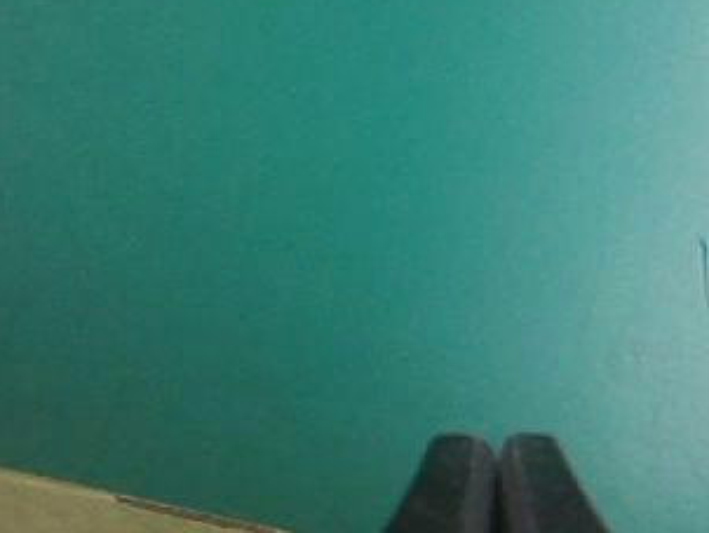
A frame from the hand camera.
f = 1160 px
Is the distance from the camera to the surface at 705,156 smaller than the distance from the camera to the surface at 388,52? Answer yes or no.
Yes.
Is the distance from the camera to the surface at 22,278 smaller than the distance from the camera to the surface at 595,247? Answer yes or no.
No.
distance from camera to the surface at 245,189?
340 mm.
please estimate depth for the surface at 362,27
334 mm.
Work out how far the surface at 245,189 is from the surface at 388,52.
57 mm.
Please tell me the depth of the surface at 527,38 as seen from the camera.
313 mm.
